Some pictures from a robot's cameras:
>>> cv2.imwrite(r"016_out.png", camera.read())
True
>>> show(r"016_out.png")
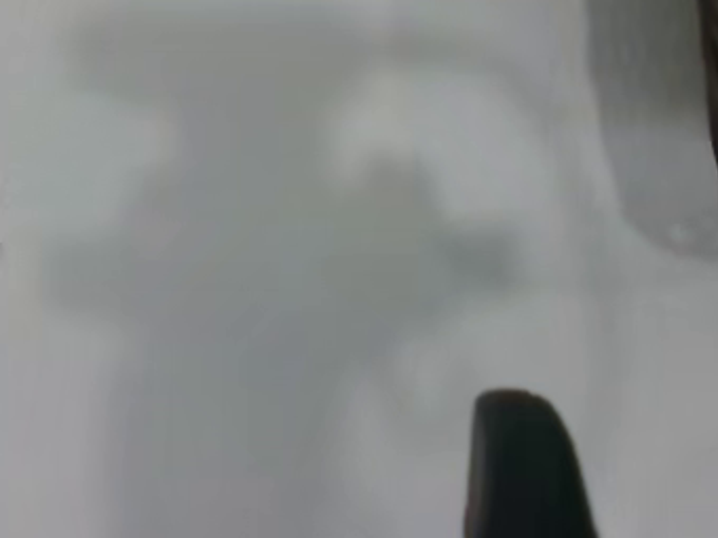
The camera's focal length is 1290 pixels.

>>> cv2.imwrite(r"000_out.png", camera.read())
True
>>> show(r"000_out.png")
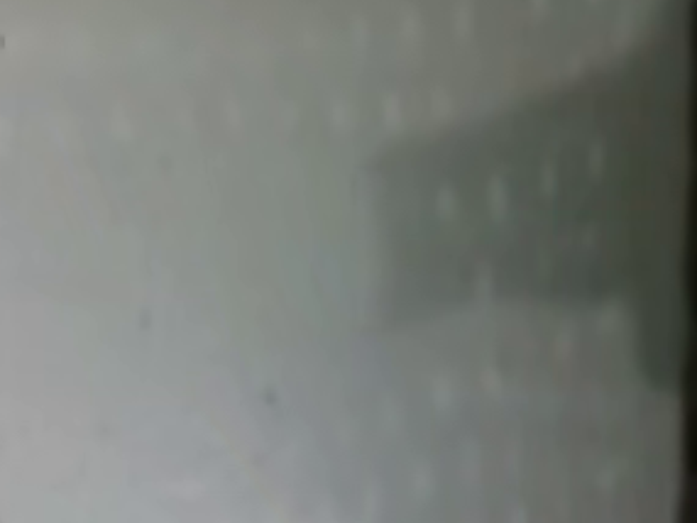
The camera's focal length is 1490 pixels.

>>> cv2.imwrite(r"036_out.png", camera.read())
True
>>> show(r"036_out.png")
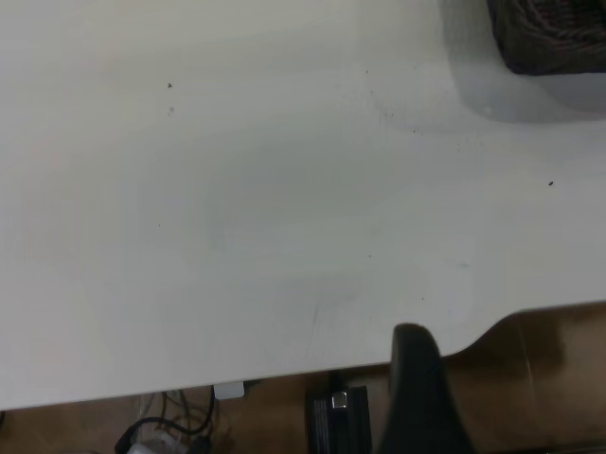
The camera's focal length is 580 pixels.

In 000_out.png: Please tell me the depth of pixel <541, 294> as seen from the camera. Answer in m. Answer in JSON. {"answer_m": 0.165}
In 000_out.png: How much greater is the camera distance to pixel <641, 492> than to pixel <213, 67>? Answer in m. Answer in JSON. {"answer_m": 0.036}
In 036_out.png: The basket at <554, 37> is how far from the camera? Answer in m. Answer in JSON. {"answer_m": 0.347}
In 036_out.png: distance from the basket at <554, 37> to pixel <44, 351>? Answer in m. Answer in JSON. {"answer_m": 0.386}
